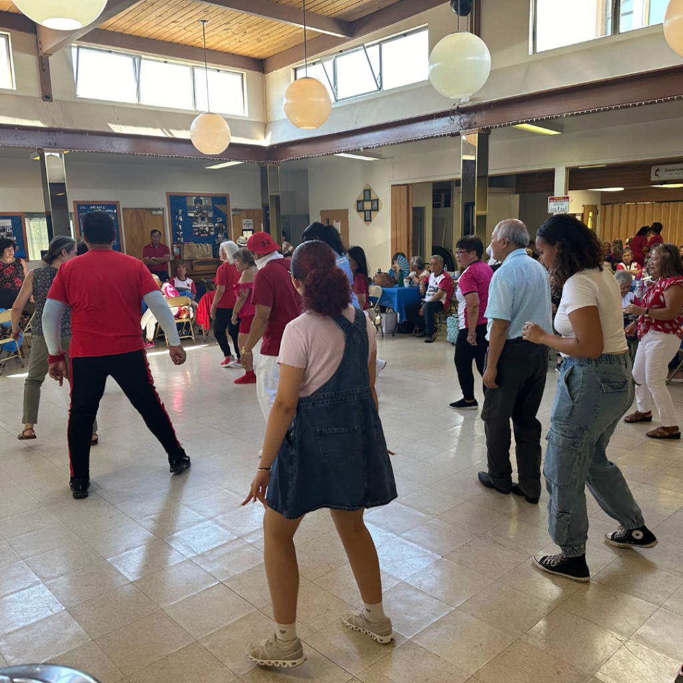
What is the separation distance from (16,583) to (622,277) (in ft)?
18.1

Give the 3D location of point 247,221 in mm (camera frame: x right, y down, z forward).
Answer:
(-2283, -2933, 14461)

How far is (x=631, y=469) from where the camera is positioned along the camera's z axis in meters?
3.83

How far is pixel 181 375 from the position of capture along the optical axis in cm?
704

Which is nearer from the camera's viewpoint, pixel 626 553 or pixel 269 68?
pixel 626 553

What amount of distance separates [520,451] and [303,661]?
1841 mm

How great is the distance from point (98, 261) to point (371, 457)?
2.30m

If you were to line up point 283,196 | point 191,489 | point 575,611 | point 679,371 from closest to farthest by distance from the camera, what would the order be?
point 575,611 < point 191,489 < point 679,371 < point 283,196

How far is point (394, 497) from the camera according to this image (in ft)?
6.78

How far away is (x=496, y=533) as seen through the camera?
120 inches

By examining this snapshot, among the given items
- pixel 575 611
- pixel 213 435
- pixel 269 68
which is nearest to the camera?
pixel 575 611

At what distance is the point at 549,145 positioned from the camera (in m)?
10.3

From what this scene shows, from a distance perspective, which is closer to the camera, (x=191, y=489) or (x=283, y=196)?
(x=191, y=489)

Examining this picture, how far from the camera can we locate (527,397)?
3365 mm

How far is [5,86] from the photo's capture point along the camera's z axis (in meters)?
8.31

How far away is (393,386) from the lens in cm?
627

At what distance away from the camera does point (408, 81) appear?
8.85m

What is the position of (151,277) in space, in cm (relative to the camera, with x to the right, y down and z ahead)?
(-121, -41, 377)

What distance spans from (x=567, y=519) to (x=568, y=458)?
0.94 ft

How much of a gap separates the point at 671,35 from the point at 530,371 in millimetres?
2230

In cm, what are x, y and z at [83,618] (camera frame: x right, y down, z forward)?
(-105, 113, 243)

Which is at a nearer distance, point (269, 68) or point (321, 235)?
point (321, 235)

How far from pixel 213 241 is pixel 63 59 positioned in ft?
17.8
